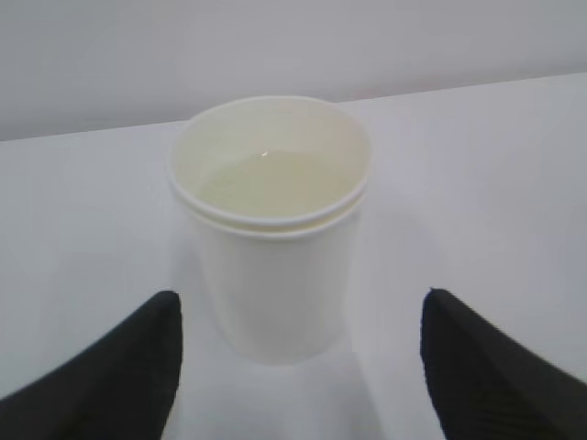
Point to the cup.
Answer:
[271, 248]

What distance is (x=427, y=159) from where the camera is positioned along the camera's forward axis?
296mm

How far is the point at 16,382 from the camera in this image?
175 millimetres

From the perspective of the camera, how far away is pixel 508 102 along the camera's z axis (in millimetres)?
360

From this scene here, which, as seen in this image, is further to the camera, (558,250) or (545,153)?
(545,153)

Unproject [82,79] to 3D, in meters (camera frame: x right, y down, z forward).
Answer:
(-0.154, -0.092, 0.332)

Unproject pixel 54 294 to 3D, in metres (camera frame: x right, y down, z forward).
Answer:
(-0.111, 0.041, 0.211)

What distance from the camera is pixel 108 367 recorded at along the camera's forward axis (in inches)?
3.11

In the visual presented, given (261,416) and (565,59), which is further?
(565,59)

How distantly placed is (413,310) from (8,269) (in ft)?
0.639

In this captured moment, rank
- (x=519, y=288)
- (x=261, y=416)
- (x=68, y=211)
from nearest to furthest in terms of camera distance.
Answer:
(x=261, y=416) < (x=519, y=288) < (x=68, y=211)

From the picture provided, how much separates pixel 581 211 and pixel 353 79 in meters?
0.199

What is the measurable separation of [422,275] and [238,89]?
0.726ft

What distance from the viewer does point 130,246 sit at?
0.773ft

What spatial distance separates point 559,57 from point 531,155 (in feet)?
0.561

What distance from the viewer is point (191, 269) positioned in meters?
0.221

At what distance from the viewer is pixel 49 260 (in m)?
0.228

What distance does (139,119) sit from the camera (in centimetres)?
36.3
